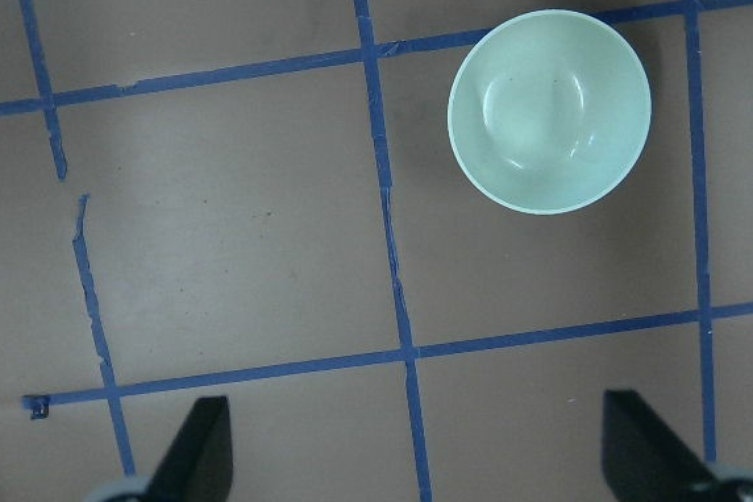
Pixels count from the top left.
<question>Do we move right or left to line up with the green bowl at (550, 96)?</question>
<answer>right</answer>
<question>How far above or below the gripper's pointing line is the green bowl at (550, 96) in the wrist camera image? Use centimeters.</question>
<answer>up 9.1 centimeters</answer>
<question>Estimate the distance from the camera to the green bowl at (550, 96). Use centimeters.</question>
<answer>around 45.6 centimeters</answer>
